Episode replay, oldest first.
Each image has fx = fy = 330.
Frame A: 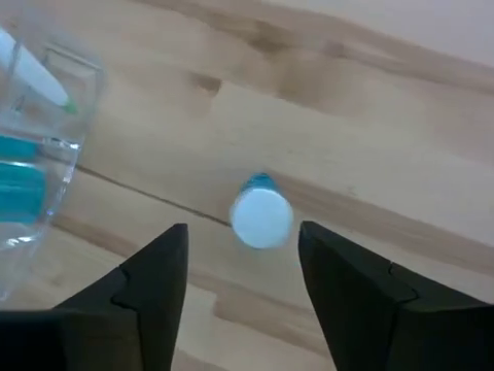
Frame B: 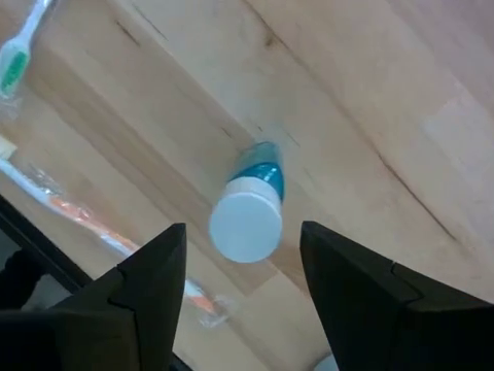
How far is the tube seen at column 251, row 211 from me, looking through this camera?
The camera is 3.9 inches from the tube seen at column 251, row 211.
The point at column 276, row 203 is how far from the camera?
Roughly 4.0 inches from the viewpoint.
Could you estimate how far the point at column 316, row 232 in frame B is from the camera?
Around 3.9 inches.
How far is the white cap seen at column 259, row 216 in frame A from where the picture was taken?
Roughly 4.9 inches from the viewpoint.
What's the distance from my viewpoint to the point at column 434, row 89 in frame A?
About 8.2 inches.
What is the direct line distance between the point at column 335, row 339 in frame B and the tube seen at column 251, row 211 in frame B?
approx 1.6 inches
